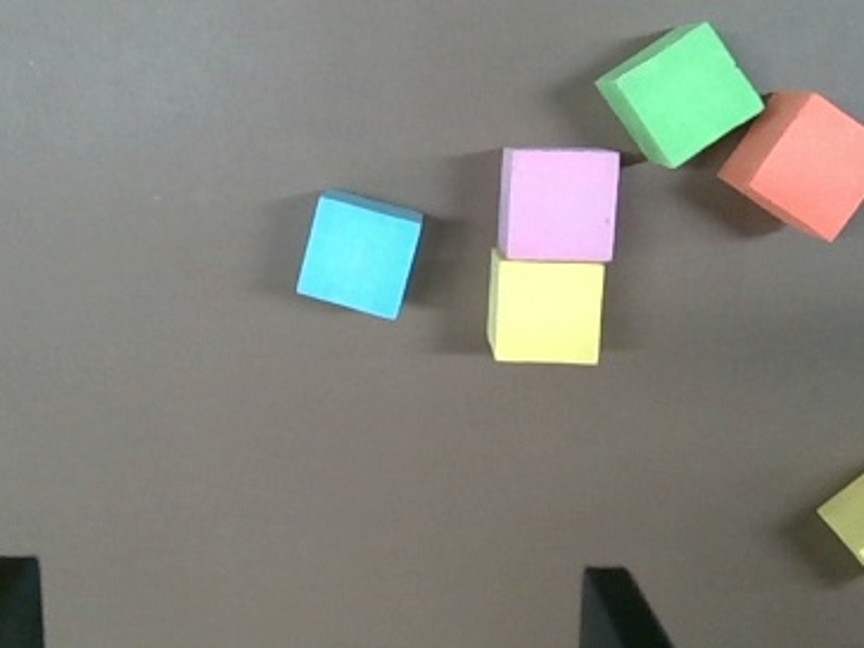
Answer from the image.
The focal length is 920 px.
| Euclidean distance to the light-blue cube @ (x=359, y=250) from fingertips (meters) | 0.377 |
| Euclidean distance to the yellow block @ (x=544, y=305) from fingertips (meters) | 0.382 |
